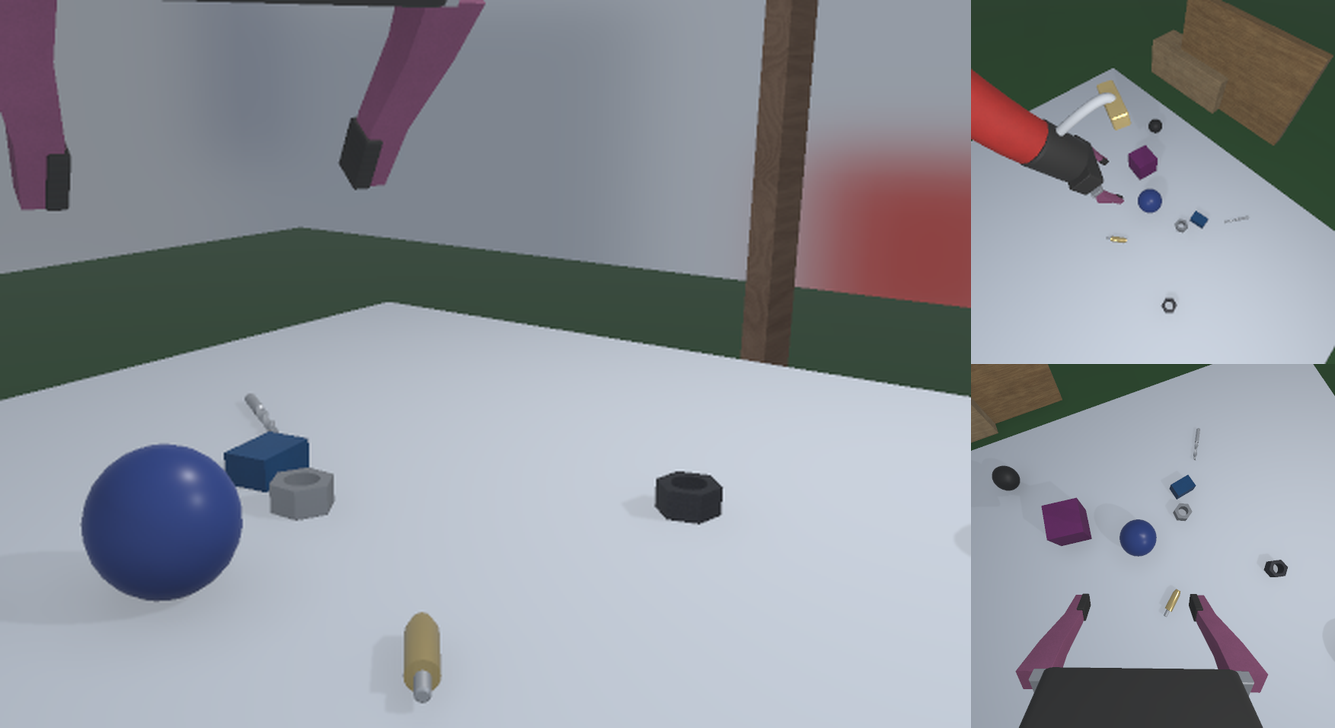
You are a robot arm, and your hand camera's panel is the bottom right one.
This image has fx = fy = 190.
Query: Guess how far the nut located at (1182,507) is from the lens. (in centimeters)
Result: 33 centimeters
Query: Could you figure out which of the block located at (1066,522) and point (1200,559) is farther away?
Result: point (1200,559)
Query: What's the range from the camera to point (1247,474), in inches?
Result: 14 inches
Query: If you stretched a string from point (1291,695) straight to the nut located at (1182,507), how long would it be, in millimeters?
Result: 325 millimeters
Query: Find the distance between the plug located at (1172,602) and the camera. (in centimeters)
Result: 30 centimeters
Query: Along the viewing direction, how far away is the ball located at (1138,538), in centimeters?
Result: 27 centimeters
